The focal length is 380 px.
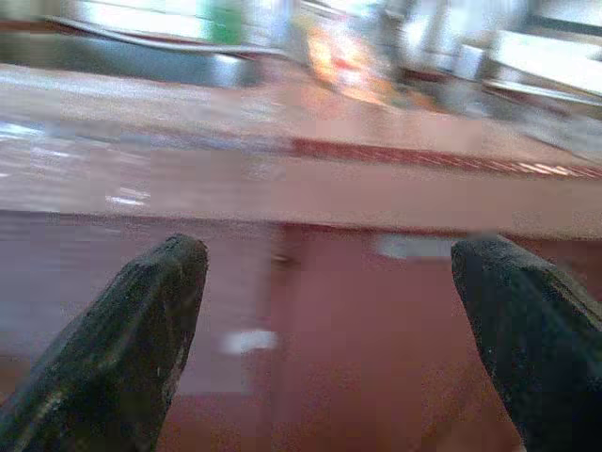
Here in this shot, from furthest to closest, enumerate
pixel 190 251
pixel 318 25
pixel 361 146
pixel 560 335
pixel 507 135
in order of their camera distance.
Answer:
pixel 318 25
pixel 507 135
pixel 361 146
pixel 190 251
pixel 560 335

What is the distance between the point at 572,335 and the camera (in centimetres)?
6.3

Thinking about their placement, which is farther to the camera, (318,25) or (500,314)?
(318,25)

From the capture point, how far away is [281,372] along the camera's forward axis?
571mm

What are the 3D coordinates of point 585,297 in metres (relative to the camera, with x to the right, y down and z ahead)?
(0.053, 0.014, 0.070)

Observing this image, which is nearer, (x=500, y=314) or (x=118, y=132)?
(x=500, y=314)

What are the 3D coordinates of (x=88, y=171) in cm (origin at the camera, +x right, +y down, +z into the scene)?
(-16.9, -3.9, 29.9)

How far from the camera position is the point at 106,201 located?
1.031ft

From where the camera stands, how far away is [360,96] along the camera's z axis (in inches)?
20.18

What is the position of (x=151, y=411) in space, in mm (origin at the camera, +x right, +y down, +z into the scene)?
(-28, 35, 69)

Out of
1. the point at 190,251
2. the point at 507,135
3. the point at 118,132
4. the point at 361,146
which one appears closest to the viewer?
the point at 190,251

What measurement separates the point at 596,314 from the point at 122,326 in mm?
80

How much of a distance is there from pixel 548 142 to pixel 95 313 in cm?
47.8

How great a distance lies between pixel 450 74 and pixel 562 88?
25.4cm

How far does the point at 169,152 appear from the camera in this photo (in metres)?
0.30

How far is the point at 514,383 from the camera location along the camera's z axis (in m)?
0.07

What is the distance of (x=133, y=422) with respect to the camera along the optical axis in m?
0.06

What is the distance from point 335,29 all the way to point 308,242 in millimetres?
346

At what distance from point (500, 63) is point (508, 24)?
0.11m

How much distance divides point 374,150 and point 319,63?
292mm

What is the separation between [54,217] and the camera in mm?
318

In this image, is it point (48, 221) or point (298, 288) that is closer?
point (48, 221)

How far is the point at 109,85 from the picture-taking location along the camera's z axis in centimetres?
38.2
